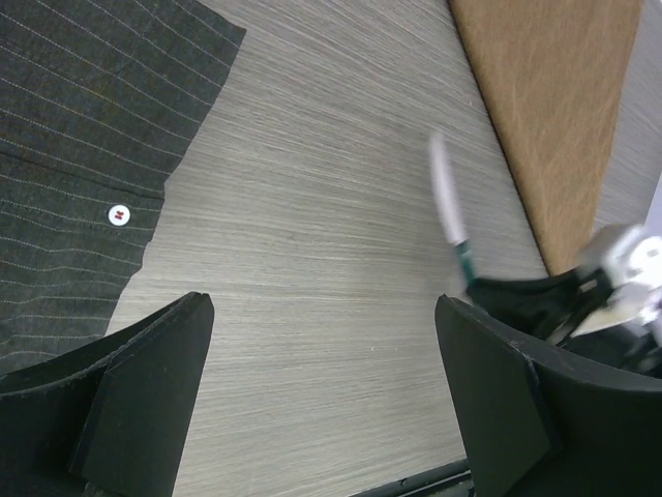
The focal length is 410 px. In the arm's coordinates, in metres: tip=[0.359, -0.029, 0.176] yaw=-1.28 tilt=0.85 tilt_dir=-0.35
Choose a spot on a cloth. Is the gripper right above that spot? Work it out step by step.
Cloth: pixel (111, 83)
Where the gripper would land: (192, 232)
Gap right in the picture ~ -0.048 m
Gap up in the picture ~ 0.085 m
Picture right, in the arm's axes = (cos(yaw), sin(yaw)) = (cos(-1.28), sin(-1.28)) = (0.287, -0.958)
Picture up, in the arm's axes = (-sin(yaw), cos(yaw)) = (0.958, 0.287)
Move = gap right * picture right + gap up * picture up = -0.048 * (0.287, -0.958) + 0.085 * (0.958, 0.287) = (0.068, 0.070) m
Target = tip + move = (0.359, -0.029) + (0.068, 0.070) = (0.427, 0.041) m
Length of the move = sqrt(0.068**2 + 0.070**2) = 0.098 m
Lined up (within 0.02 m)? 0.098 >= 0.02, so no
